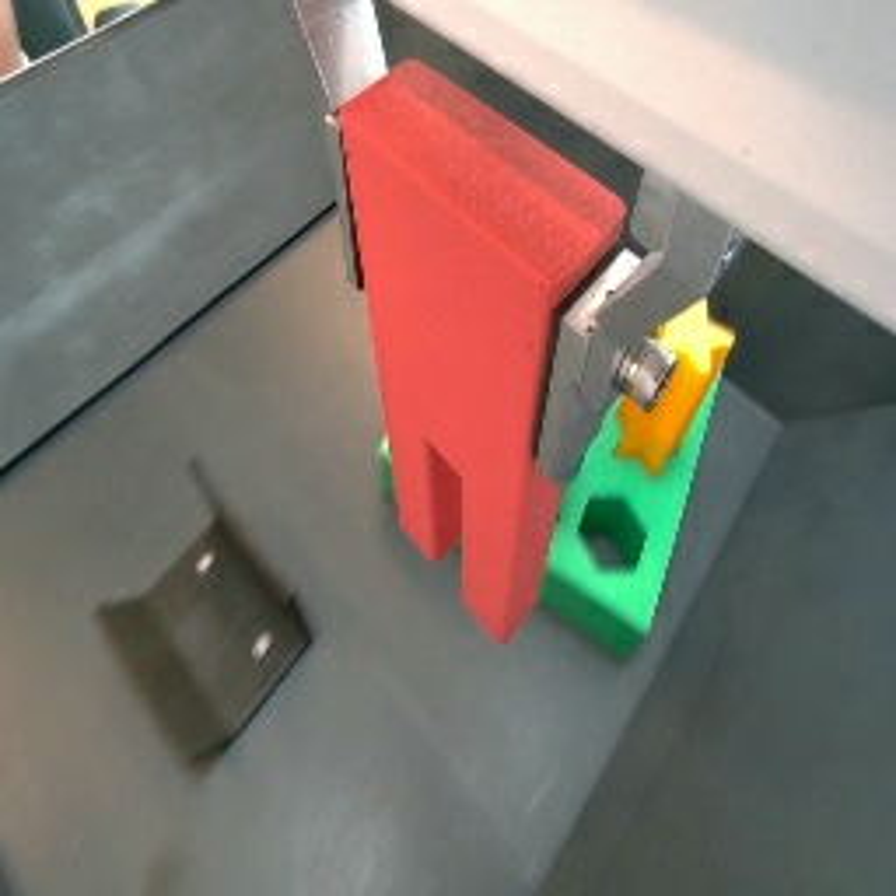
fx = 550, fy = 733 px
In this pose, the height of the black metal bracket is 4.3 cm.
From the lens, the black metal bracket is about 42.1 cm away.
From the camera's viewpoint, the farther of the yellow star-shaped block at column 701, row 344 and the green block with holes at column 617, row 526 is the green block with holes.
